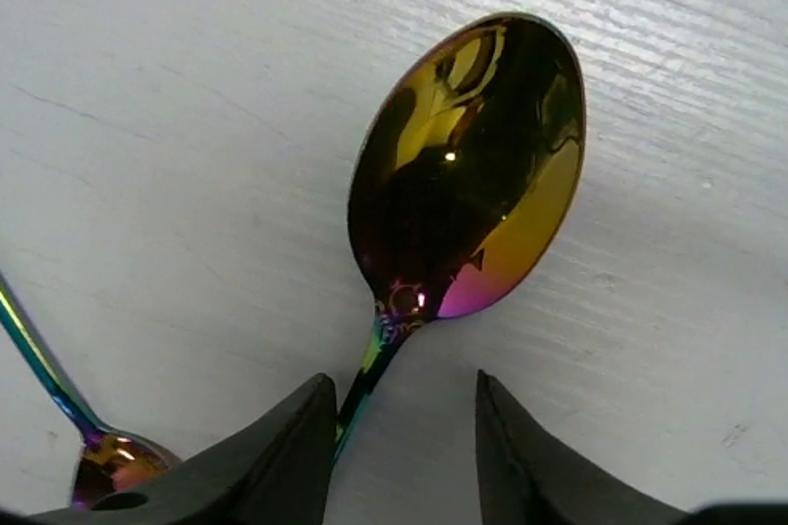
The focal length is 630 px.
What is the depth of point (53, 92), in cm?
13.7
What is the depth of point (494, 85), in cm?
10.9
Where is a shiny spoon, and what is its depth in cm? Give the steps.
Location: (471, 156)
Edge pixels: (350, 191), (519, 282)
Apparent span = sqrt((519 - 350)**2 + (282 - 191)**2) = 192 px
Real span ~ 3.7 cm
Depth = focal length * real span / apparent span = 630 * 3.7 / 192 = 12.1 cm
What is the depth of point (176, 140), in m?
0.138
